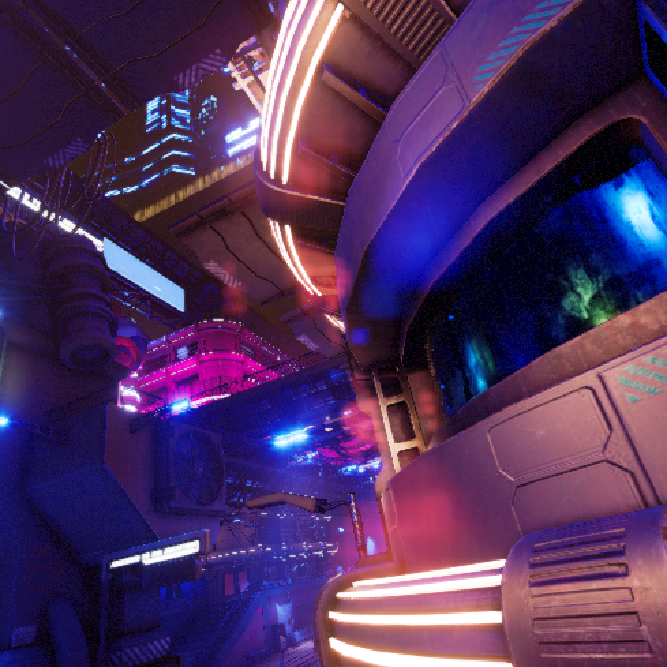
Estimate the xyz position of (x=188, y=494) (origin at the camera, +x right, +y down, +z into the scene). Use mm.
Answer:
(-7029, 7905, 21042)

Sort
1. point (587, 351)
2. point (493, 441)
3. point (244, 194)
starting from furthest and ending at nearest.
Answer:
1. point (244, 194)
2. point (587, 351)
3. point (493, 441)

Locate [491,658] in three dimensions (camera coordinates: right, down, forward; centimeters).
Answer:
(56, 115, 146)

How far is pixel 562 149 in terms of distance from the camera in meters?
2.65

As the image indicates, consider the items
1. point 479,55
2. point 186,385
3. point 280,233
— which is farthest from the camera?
point 186,385

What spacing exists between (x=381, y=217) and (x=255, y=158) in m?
2.47

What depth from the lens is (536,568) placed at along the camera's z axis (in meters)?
1.37

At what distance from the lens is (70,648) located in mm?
17547

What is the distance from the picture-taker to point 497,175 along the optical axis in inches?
115

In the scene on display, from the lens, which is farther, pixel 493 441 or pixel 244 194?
pixel 244 194

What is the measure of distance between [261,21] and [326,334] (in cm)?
933

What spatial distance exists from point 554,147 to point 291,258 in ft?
13.0

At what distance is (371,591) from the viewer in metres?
2.31

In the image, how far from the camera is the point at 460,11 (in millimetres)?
3522

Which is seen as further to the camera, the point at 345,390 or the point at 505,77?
the point at 345,390

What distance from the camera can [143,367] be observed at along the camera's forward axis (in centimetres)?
5958

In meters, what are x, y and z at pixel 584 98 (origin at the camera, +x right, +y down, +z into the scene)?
(1.43, -1.32, 2.52)

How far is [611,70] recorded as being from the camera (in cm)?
241

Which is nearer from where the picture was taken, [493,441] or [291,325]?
[493,441]

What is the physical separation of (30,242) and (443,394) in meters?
30.1

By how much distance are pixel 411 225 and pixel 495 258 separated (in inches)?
26.1

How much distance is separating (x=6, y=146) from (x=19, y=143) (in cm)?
35

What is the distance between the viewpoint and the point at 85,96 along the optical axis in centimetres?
1067
